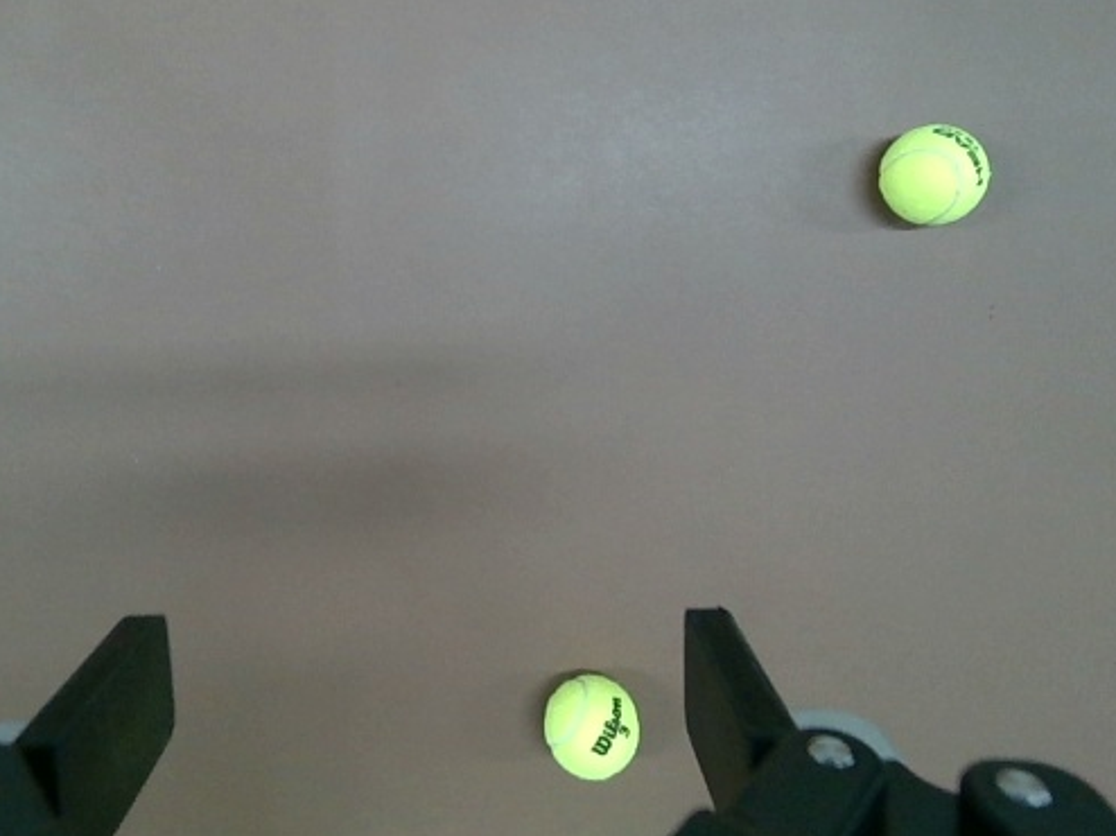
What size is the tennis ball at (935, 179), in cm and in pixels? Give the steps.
Real size ≈ 6.5 cm
Edges: (935, 125), (935, 224)
Size in the image = 224 - 125 = 99 px
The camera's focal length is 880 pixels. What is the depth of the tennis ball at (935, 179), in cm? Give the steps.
Distance from the camera = focal length × real size / size in the image = 880 × 6.5 / 99 = 57.8 cm
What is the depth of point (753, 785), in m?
0.102
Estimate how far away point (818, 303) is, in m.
0.628
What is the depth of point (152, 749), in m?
0.142
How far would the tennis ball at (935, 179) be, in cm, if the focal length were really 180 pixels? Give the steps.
Distance from the camera = focal length × real size / size in the image = 180 × 6.5 / 99 = 11.8 cm
